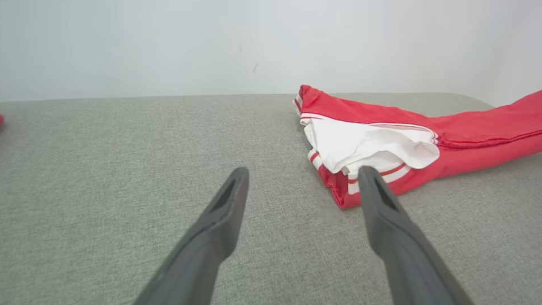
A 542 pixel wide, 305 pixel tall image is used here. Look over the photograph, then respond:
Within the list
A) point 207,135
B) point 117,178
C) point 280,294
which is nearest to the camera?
point 280,294

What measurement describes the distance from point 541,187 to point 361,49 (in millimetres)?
468

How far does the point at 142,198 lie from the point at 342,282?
0.529 ft

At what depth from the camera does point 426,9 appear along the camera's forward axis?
2.061ft

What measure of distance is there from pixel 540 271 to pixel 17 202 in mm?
414

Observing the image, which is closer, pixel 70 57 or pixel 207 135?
pixel 207 135

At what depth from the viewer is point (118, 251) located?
0.603 ft

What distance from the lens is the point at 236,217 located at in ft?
0.29

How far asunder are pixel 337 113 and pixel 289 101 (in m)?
0.11

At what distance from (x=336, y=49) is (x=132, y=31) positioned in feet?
1.37

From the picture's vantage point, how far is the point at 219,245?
3.17 inches

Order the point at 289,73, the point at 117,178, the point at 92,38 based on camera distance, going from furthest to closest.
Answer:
1. the point at 289,73
2. the point at 92,38
3. the point at 117,178

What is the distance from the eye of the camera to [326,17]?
22.84 inches

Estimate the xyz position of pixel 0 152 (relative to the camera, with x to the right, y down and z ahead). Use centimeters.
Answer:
(-24.5, 0.0, 26.1)

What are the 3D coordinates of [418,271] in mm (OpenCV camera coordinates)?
(36, 29, 64)

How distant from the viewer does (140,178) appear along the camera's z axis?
9.48 inches

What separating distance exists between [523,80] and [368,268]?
981 mm

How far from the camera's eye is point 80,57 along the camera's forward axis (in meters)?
0.49

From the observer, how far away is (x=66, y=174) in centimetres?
24.0

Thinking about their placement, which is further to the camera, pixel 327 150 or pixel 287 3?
pixel 287 3

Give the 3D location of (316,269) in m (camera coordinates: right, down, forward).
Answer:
(0.031, 0.079, 0.186)

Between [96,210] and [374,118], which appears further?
[374,118]

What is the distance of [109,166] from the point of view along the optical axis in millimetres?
253
